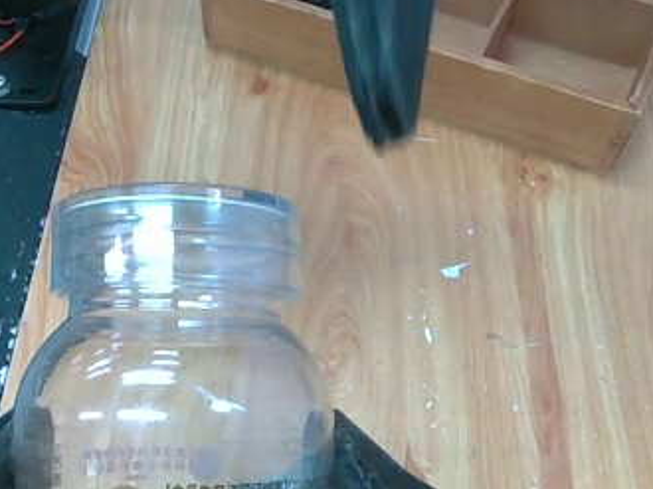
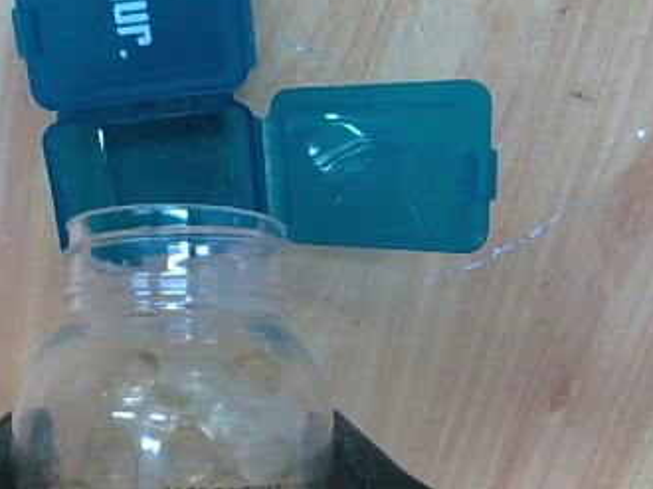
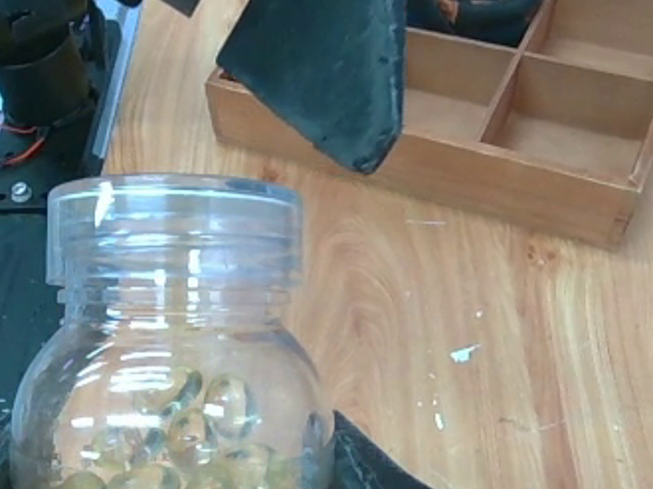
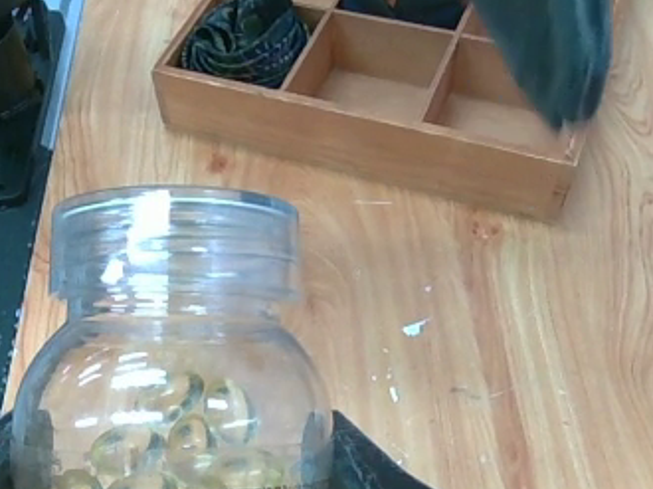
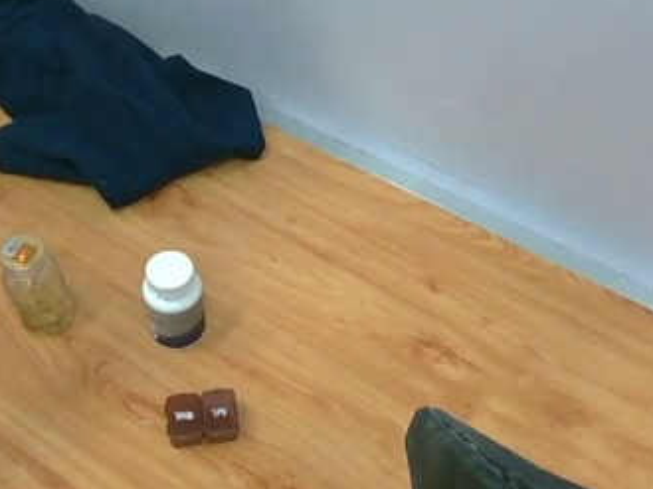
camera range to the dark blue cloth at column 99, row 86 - 81.1 cm
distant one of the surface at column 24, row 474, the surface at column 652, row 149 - the surface at column 652, row 149
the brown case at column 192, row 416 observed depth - 60.2 cm
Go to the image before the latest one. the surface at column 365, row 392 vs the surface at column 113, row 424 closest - the surface at column 113, row 424
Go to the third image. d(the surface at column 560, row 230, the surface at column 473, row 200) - 5.1 cm
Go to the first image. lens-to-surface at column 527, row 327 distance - 40.3 cm
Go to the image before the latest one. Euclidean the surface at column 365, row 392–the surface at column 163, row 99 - 24.1 cm
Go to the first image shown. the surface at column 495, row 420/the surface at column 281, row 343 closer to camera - the surface at column 281, row 343
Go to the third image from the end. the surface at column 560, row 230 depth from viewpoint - 46.3 cm
